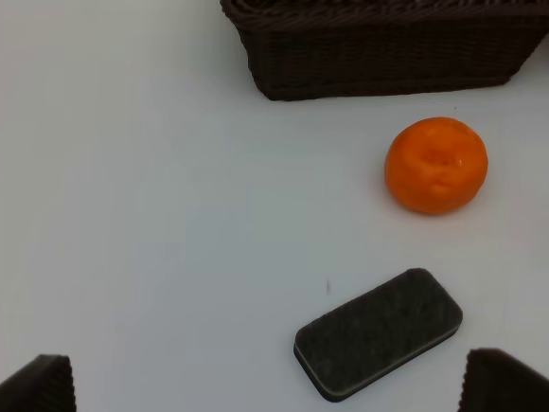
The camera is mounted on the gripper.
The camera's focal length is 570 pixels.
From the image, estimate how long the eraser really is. 4.5 in
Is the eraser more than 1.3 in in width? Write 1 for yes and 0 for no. 1
